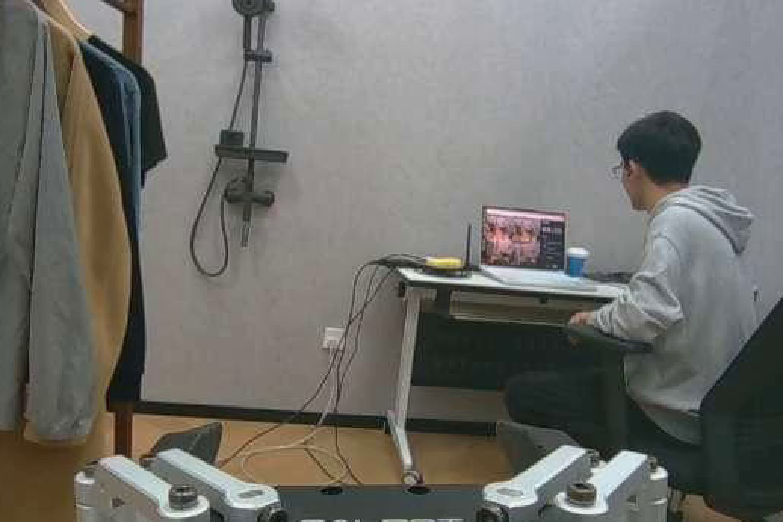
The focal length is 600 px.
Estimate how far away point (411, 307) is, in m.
2.233
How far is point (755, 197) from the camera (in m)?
2.109
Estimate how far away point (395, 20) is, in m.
2.282
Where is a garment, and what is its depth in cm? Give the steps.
Location: (685, 303)
Edges: (635, 400), (733, 197)
Size in the image = √((733 - 635)² + (400 - 197)²) = 225 px
Real size ≈ 57.3 cm
Distance = focal length · real size / size in the image = 600 · 57.3 / 225 = 152.8 cm
